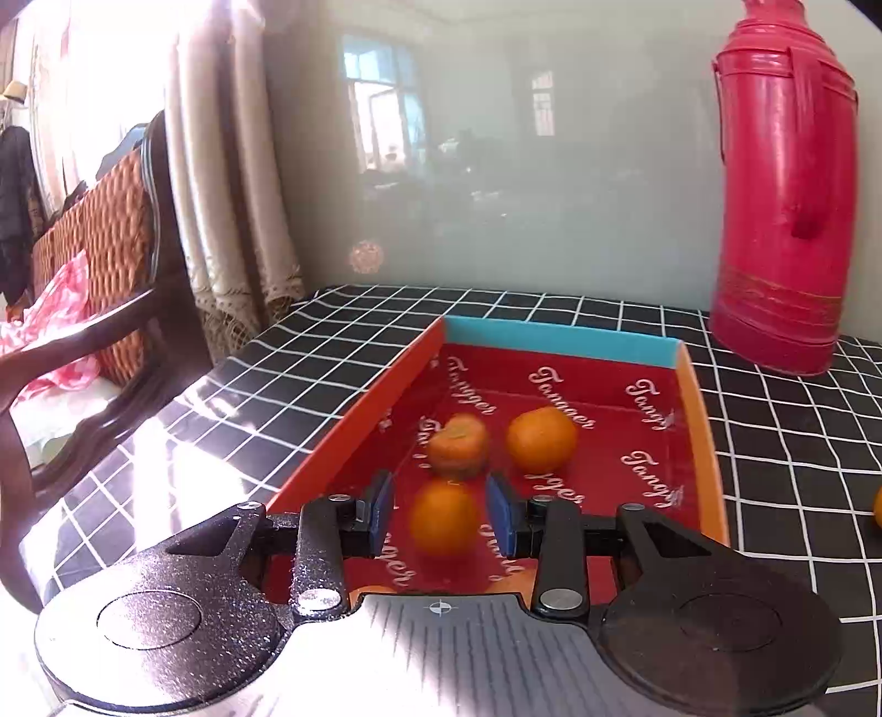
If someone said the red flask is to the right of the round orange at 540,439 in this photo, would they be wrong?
no
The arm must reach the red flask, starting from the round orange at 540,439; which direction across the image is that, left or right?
right
